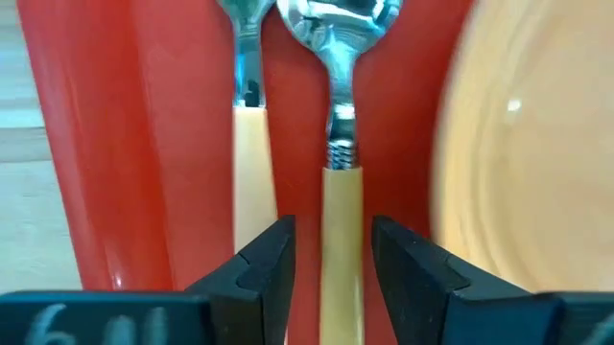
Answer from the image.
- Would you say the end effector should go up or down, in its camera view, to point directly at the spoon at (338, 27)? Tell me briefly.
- Needs to go up.
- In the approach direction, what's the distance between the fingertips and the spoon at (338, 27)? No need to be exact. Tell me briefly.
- Around 1cm to go.
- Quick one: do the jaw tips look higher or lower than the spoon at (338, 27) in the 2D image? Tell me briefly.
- The jaw tips are lower in the 2D image.
